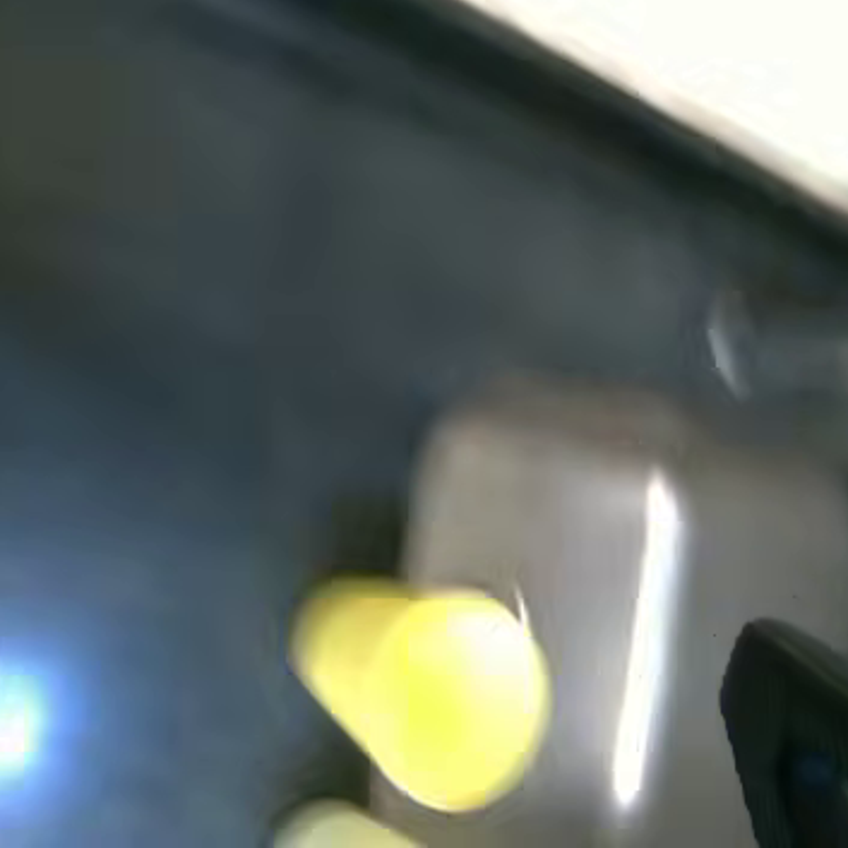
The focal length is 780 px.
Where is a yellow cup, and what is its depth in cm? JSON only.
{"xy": [419, 666], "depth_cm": 28.4}
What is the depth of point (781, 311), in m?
0.526
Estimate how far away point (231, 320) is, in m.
0.336
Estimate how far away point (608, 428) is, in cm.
45.3
